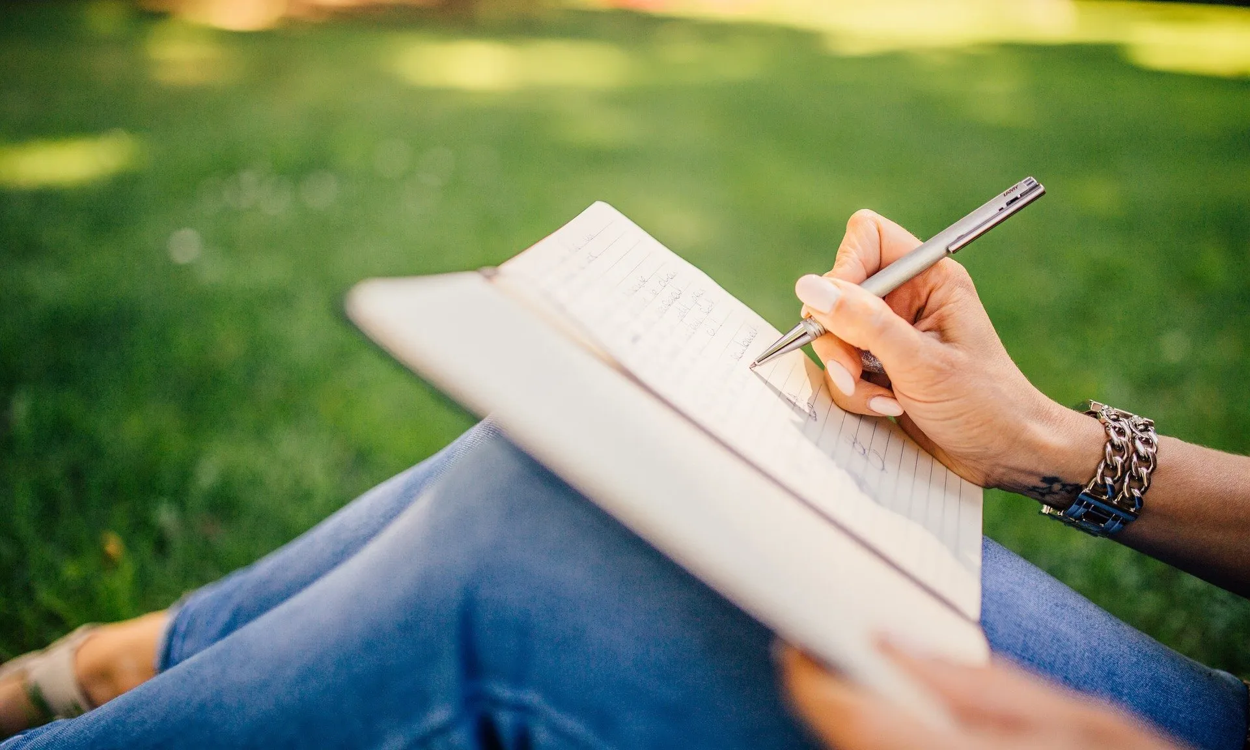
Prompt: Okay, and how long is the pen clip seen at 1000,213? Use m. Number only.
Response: 0.05

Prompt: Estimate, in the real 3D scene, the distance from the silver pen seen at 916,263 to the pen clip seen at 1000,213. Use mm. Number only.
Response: 40

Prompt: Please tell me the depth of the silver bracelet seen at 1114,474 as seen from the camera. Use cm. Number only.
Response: 36

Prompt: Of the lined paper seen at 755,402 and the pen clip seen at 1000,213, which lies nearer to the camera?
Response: lined paper

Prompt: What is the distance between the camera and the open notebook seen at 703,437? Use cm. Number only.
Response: 28

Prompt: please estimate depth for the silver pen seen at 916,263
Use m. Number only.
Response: 0.38

